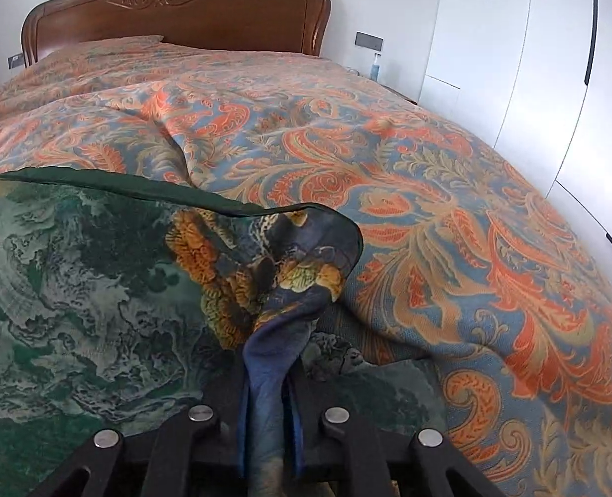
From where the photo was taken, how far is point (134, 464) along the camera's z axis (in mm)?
53

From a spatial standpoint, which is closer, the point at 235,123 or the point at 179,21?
the point at 235,123

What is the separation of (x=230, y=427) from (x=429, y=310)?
0.124 metres

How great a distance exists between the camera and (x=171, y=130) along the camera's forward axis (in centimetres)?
29.4

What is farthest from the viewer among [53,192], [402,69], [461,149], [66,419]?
[402,69]

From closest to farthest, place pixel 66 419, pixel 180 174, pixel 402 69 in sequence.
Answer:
pixel 66 419 < pixel 180 174 < pixel 402 69

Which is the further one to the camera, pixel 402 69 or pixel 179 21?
pixel 402 69

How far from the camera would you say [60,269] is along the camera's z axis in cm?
9.7

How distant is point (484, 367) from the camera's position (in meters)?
0.132

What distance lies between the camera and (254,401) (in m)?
0.084

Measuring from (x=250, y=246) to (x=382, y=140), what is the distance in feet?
0.821

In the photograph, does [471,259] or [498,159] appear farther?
[498,159]

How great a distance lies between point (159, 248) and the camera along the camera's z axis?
124 millimetres

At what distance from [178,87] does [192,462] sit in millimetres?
446

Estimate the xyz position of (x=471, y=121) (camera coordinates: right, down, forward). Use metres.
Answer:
(0.931, -0.706, 1.409)

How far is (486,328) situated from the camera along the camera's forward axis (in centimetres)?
14.4

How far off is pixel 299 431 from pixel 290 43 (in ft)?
5.942

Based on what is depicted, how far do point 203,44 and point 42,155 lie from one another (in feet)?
4.931

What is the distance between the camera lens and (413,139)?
0.337 metres

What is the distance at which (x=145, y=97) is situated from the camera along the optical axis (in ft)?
1.157

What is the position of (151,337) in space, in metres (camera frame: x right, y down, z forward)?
(-0.061, 0.035, 0.107)

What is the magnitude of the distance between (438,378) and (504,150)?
151.1 cm

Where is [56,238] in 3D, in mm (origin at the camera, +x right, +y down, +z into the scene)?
(-109, -7, 102)
